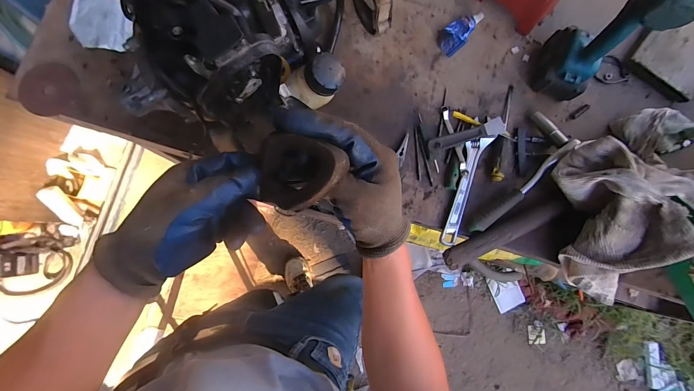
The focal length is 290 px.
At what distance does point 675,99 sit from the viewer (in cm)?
58.6

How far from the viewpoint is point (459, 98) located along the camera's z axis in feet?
1.84

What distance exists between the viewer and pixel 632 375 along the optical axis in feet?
4.28

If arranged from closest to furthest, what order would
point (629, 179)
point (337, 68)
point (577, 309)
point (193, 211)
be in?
point (193, 211) < point (337, 68) < point (629, 179) < point (577, 309)

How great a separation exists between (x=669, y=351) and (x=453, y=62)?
67.00 inches

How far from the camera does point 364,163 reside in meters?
0.25

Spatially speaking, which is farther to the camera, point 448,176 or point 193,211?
point 448,176

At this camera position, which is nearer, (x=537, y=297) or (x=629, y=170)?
(x=629, y=170)

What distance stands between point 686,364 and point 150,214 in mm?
2115

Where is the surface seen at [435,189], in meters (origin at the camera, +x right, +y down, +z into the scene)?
(0.158, -0.010, 0.530)

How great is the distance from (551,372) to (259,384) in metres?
1.52

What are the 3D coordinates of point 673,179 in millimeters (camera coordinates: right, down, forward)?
(502, -24, 454)

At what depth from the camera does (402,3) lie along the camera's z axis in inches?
22.98

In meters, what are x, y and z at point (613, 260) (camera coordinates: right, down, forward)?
(0.401, 0.097, 0.444)

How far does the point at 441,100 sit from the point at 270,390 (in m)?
0.53

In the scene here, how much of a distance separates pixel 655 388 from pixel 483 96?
164.8 cm

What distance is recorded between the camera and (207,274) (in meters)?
1.23

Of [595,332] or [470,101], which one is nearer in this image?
[470,101]

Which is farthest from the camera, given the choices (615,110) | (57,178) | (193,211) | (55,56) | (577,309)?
(577,309)

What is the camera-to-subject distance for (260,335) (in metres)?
0.47

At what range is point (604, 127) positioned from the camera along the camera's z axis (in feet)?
1.88

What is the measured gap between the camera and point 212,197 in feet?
0.79

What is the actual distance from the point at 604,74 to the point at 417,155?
419 millimetres
